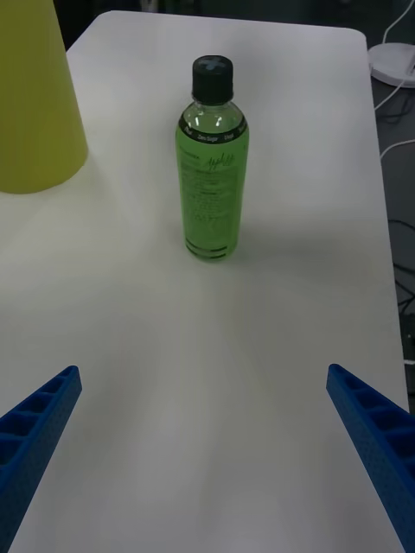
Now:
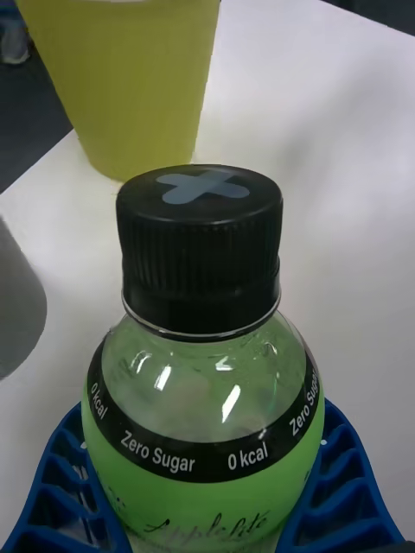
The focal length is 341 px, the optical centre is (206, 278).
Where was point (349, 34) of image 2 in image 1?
[203, 30]
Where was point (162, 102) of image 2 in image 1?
[26, 93]
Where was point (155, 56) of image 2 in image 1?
out of view
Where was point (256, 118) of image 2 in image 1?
[138, 110]
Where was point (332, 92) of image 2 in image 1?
hidden
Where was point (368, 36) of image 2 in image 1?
[220, 27]
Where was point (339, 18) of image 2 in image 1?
[191, 21]
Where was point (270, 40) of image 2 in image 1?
[135, 50]
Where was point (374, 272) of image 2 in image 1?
[277, 195]
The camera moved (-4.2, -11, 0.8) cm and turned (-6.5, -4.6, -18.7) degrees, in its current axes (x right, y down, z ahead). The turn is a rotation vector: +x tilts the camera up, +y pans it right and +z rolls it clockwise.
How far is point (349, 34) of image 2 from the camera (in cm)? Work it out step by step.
Match in image 1: (203, 30)
Lens distortion: small
Corrected for the turn = (203, 30) rotated by (6.5, 4.6, 18.7) degrees = (326, -19)
Disparity in y = -19 − 34 = -53 px
Pixels from centre = -19 − 278 = -297 px
Depth = (focal length × move down − pixels from centre × move ahead) ÷ disparity = (341 × (-11) − (-297) × 0.8) ÷ (-53) = (-3751 − (-237.6)) ÷ (-53) = -3513.4 ÷ (-53) = 66.3 cm
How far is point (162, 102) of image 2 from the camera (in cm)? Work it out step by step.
Match in image 1: (26, 93)
Lens distortion: small
Corrected for the turn = (26, 93) rotated by (6.5, 4.6, 18.7) degrees = (124, 0)
Disparity in y = 0 − 102 = -102 px
Pixels from centre = 0 − 278 = -278 px
Depth = (focal length × move down − pixels from centre × move ahead) ÷ disparity = (341 × (-11) − (-278) × 0.8) ÷ (-102) = (-3751 − (-222.4)) ÷ (-102) = -3528.6 ÷ (-102) = 34.6 cm
